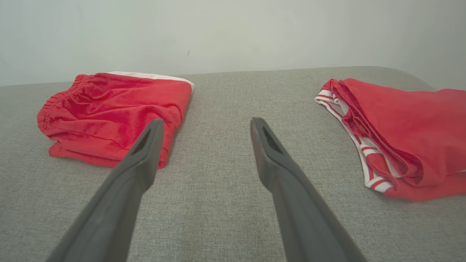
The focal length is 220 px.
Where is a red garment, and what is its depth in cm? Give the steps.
Position in the image: (95, 117)
Opposite edges: (39, 112), (179, 125)
Size in the image = sqrt((179 - 39)**2 + (125 - 112)**2) = 141 px
Actual size ~ 16.8 cm
Distance from the camera = focal length * actual size / size in the image = 220 * 16.8 / 141 = 26.2 cm
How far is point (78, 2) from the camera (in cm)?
53.9
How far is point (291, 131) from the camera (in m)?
0.267
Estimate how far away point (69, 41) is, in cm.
59.5
